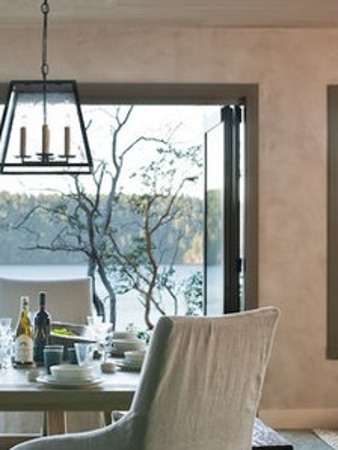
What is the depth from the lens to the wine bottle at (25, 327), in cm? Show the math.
Edge pixels: (24, 296), (24, 367)
True size parallel to the image plane ~ 28.6 cm
Size in pixels = 367 - 296 = 71 px
Focal length ~ 1210 px
Depth = focal length * true size / size in pixels = 1210 * 28.6 / 71 = 487.4 cm
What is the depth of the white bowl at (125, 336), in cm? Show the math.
Edge pixels: (111, 336), (138, 337)
True size parallel to the image plane ~ 12.3 cm
Size in pixels = sqrt((138 - 111)**2 + (337 - 336)**2) = 27 px
Depth = focal length * true size / size in pixels = 1210 * 12.3 / 27 = 551.2 cm
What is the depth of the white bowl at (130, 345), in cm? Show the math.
Edge pixels: (111, 347), (145, 346)
True size parallel to the image plane ~ 15.4 cm
Size in pixels = sqrt((145 - 111)**2 + (347 - 346)**2) = 34 px
Depth = focal length * true size / size in pixels = 1210 * 15.4 / 34 = 548.1 cm
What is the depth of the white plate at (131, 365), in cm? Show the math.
Edge pixels: (119, 366), (143, 363)
True size parallel to the image plane ~ 9.4 cm
Size in pixels = sqrt((143 - 119)**2 + (366 - 363)**2) = 24 px
Depth = focal length * true size / size in pixels = 1210 * 9.4 / 24 = 473.9 cm
